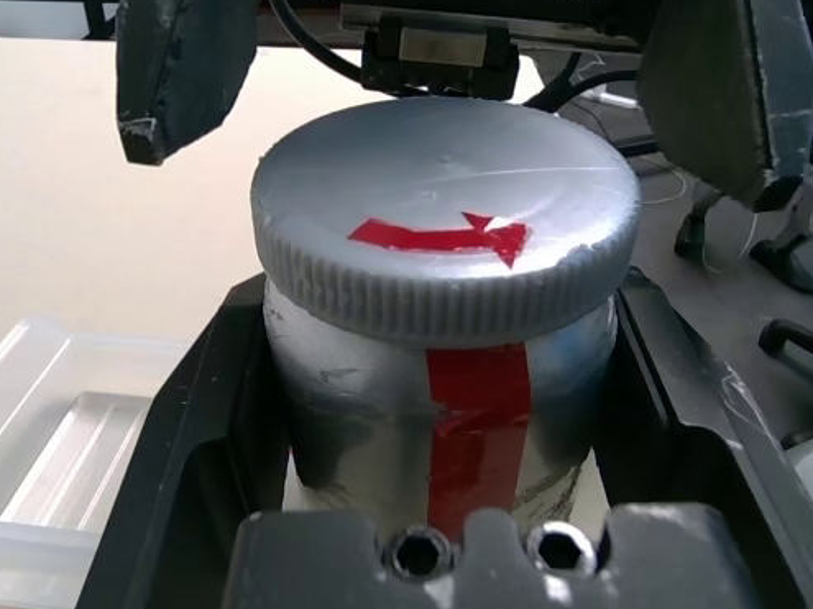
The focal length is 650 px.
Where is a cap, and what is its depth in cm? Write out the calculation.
Position in the image: (436, 220)
Endpoints: (255, 223), (636, 223)
Apparent span = 636 - 255 = 381 px
Real span ~ 5.3 cm
Depth = focal length * real span / apparent span = 650 * 5.3 / 381 = 9.0 cm
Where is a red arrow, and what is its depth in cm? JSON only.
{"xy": [508, 237], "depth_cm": 8.4}
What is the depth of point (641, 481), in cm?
9.2
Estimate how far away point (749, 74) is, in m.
0.091
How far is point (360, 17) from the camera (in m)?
0.151
